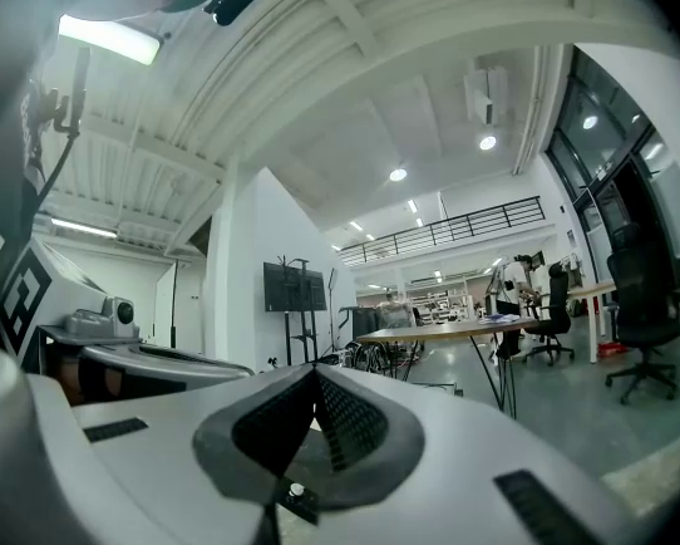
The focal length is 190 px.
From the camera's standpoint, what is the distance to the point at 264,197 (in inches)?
109.73

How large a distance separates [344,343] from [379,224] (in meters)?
6.572

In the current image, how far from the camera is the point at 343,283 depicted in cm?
434.1

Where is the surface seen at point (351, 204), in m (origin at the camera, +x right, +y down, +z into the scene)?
(0.506, -2.729, 7.343)

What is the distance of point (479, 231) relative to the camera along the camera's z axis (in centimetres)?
535.3

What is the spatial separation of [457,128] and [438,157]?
1.197 m

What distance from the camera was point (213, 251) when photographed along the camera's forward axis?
77.31 inches

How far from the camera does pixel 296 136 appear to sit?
4.364ft

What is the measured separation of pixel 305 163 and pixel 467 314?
274.09 inches

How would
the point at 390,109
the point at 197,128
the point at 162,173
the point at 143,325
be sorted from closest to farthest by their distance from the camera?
1. the point at 197,128
2. the point at 162,173
3. the point at 143,325
4. the point at 390,109

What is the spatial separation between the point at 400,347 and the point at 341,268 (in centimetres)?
221.8

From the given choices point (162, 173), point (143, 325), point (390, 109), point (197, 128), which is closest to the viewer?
point (197, 128)

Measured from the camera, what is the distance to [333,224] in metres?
7.971

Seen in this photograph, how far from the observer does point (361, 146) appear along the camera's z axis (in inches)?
195.12

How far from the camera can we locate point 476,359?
2.509 metres

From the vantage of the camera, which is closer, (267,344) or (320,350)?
(267,344)

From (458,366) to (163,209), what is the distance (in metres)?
4.916

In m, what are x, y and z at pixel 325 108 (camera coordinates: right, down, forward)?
(-0.075, -1.204, 1.135)

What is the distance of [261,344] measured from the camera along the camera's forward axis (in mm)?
2165

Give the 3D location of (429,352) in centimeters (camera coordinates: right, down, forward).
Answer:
(177.8, 154.4, 343.2)

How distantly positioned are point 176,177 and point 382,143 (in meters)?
5.280

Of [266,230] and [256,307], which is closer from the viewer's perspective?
[256,307]

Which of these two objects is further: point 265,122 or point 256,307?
point 256,307
